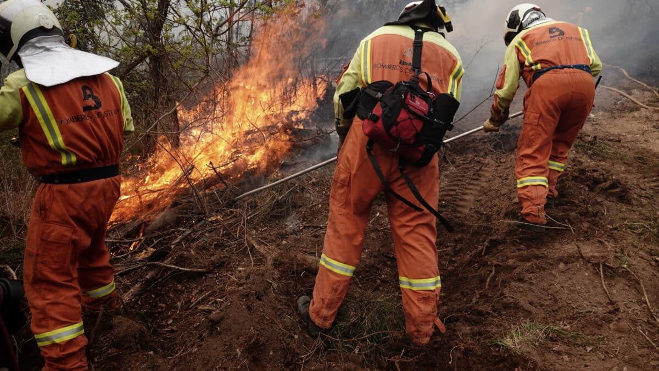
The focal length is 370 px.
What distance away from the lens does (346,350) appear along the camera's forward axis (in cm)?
260

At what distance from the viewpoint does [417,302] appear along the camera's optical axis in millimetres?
2461

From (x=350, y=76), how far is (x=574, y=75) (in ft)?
7.56

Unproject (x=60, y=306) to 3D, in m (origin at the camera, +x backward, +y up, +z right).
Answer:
(-2.33, -0.76, -1.68)

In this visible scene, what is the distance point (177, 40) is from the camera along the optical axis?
5895 millimetres

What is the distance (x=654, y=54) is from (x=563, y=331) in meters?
11.6

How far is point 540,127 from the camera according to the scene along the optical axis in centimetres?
362

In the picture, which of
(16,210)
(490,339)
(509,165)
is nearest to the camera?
(490,339)

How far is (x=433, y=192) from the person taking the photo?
2633 mm

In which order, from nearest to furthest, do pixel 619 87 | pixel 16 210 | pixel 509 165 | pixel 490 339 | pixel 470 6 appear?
pixel 490 339 < pixel 16 210 < pixel 509 165 < pixel 619 87 < pixel 470 6

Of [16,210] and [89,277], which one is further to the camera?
[16,210]

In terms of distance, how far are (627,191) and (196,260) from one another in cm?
462

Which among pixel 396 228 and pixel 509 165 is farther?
pixel 509 165

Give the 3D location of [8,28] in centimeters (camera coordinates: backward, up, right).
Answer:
(-231, 97, -198)

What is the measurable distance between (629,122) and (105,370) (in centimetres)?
834

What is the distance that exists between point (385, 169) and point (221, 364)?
1643mm

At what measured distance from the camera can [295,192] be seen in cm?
500

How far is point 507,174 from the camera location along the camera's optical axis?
5.15 metres

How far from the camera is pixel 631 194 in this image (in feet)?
13.2

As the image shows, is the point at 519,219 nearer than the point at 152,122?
Yes

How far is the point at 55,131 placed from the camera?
2266 millimetres

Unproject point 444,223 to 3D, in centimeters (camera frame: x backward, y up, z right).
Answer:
(-267, -27, 82)

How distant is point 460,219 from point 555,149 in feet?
4.04
